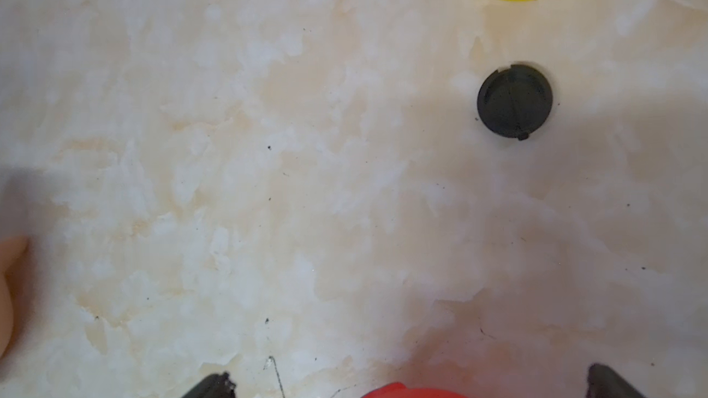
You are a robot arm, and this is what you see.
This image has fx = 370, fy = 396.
Q: The black disc seen at (514, 101), relative to the gripper: left side or right side?
A: right
Q: The black disc seen at (514, 101) relative to the end effector axis, up/down, as seen from the wrist camera in inches?
A: 1.5 up
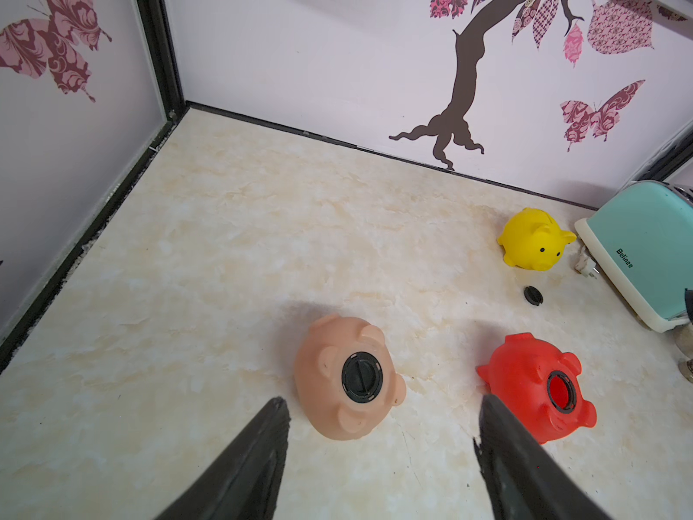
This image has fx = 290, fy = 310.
Q: The red piggy bank seen at (529, 374), relative to the gripper: left side or right side?
A: right
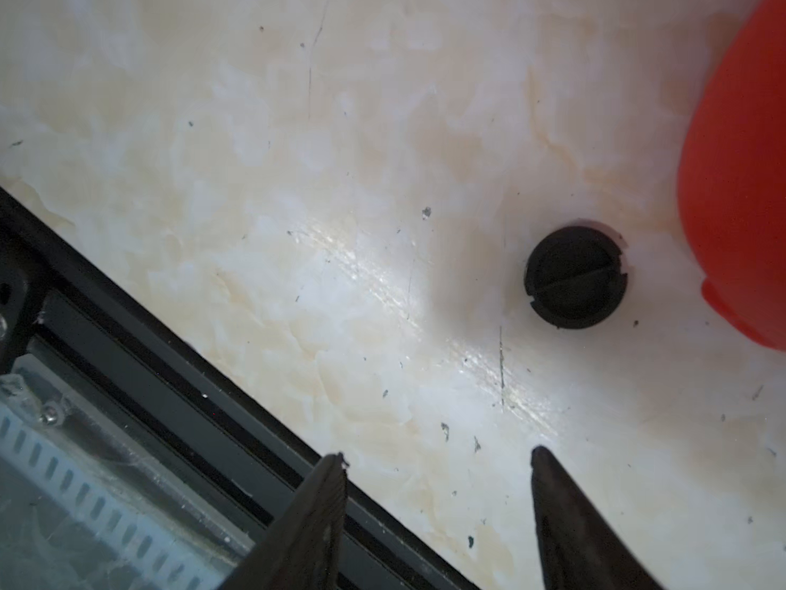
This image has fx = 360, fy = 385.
Q: The black disc, relative to the gripper: left side or right side?
A: right
